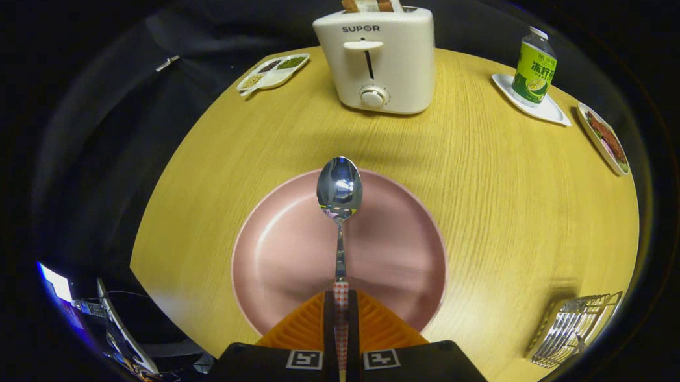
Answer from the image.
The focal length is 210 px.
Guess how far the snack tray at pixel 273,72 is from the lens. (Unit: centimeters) 39.9
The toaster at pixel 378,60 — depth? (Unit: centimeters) 17.9
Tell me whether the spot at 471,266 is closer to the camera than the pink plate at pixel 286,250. yes
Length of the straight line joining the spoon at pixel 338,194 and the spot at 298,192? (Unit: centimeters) 5.4
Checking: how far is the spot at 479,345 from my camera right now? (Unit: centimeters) 11.4
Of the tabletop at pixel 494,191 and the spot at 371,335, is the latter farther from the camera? no
